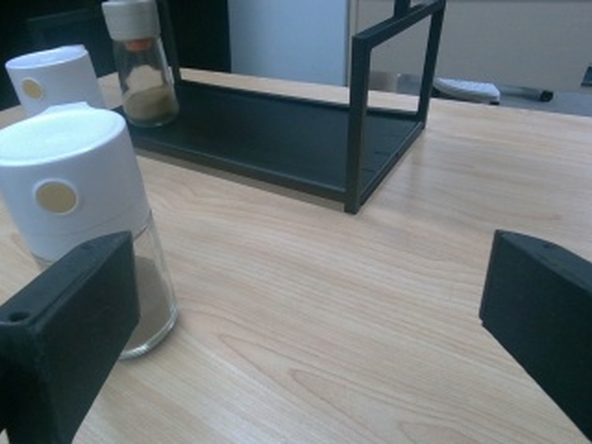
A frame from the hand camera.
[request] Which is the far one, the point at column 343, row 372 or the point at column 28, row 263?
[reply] the point at column 28, row 263
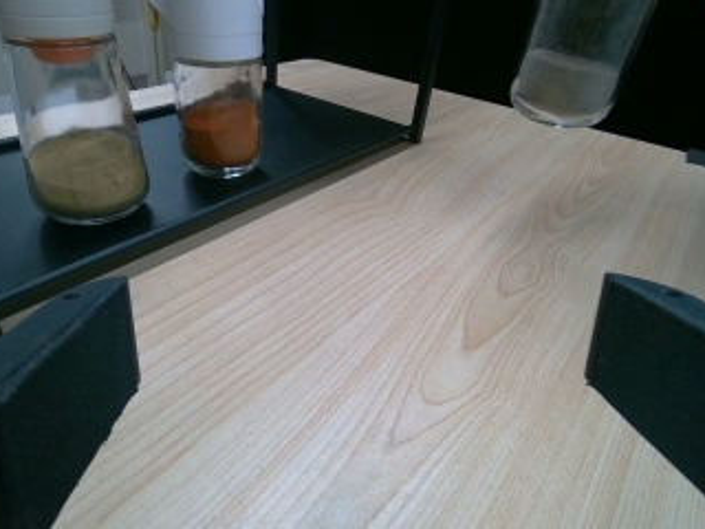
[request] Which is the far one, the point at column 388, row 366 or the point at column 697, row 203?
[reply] the point at column 697, row 203
